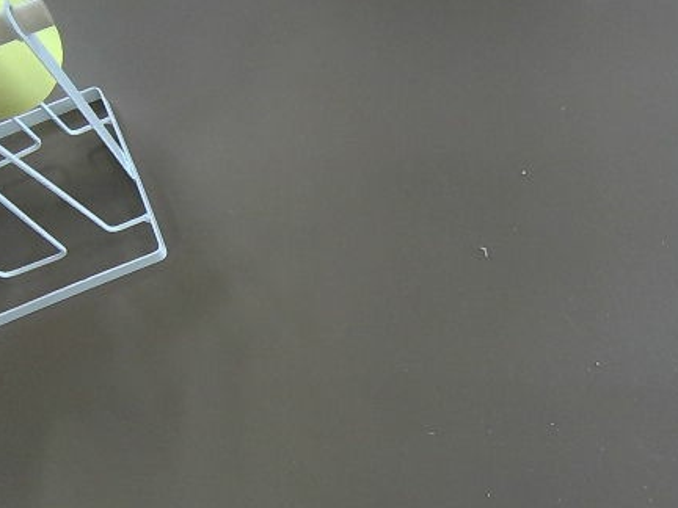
I want to know how far pixel (x=167, y=223) is from the camera. Give it in cm. No need to be exact.

50

How distant is pixel (x=104, y=115) from pixel (x=19, y=44) in cm? No need to be exact.

12

For this image, determine the depth of pixel (x=539, y=314). Give it in cm. No need to be exact.

47

When you look at this photo, can you tell me which of the two, pixel (x=670, y=341) or pixel (x=19, y=44), is positioned farther away from the camera that took it?

pixel (x=670, y=341)

Along the viewing direction, how far away is pixel (x=104, y=115) in cm? No need to be exact.

52

What's the depth to pixel (x=83, y=369) in cm? No need to be exact.

47

